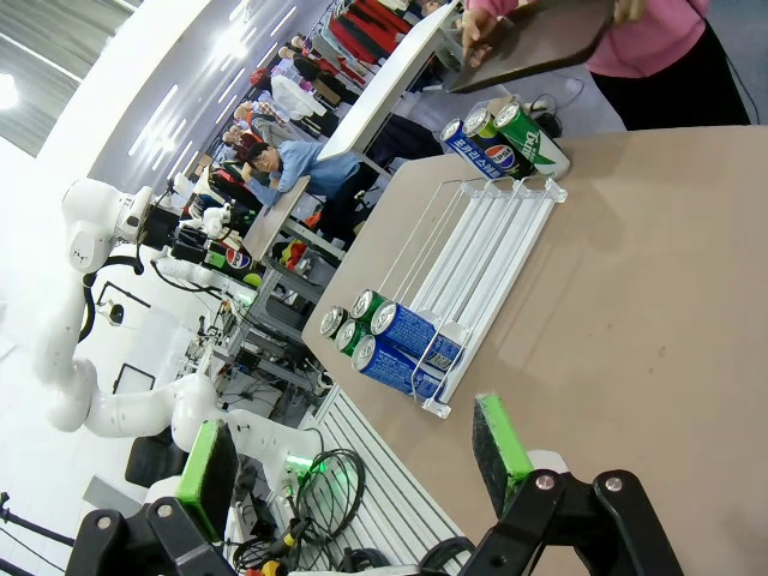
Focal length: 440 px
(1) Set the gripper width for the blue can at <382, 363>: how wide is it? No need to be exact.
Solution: Roughly 5 cm.
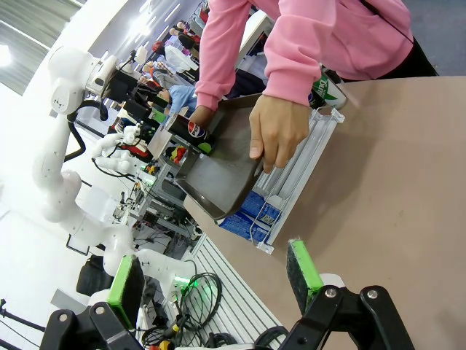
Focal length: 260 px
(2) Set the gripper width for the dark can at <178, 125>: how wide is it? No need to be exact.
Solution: Roughly 5 cm.
